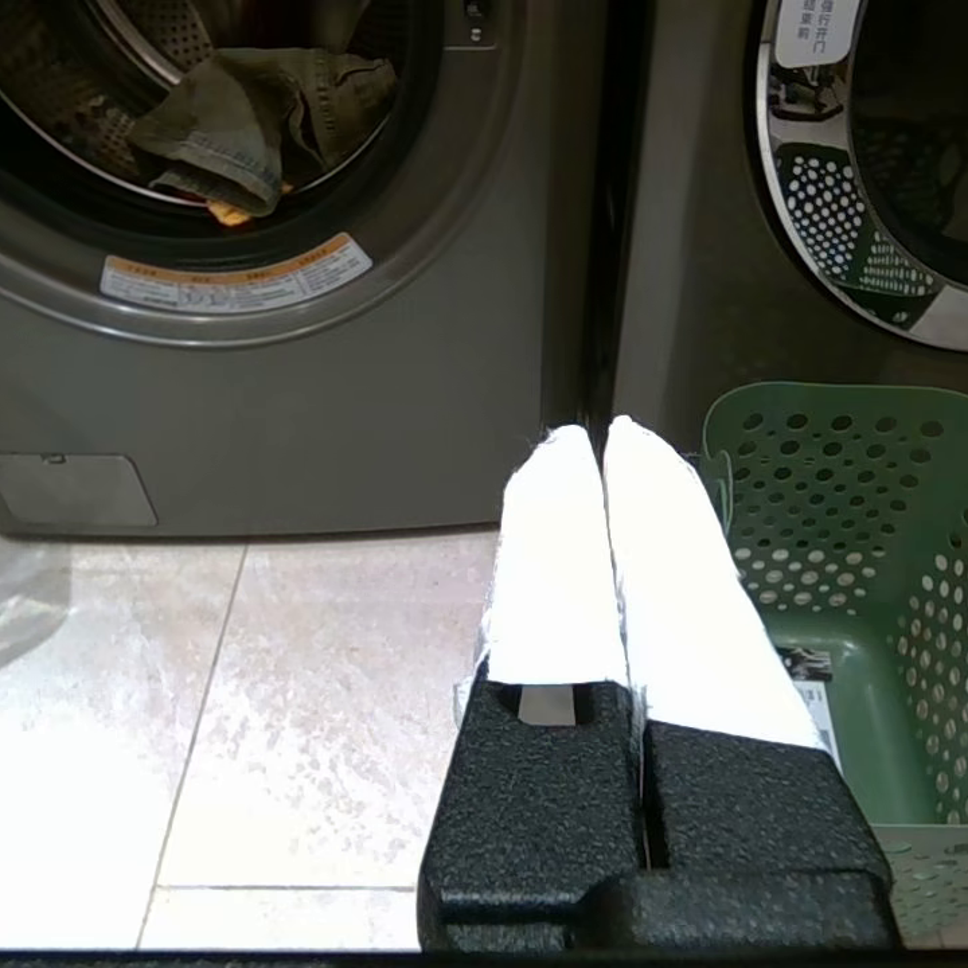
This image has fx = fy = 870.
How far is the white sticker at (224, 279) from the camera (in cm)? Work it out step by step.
Real span ≈ 24.6 cm
Opposite edges: (102, 291), (371, 265)
Span in pixels = √((371 − 102)² + (291 − 265)²) = 270 px
Distance = focal length × real span ÷ span in pixels = 870 × 24.6 ÷ 270 = 79.3 cm
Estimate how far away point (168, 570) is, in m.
0.98
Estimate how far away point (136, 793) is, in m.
0.80
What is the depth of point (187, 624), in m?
0.93
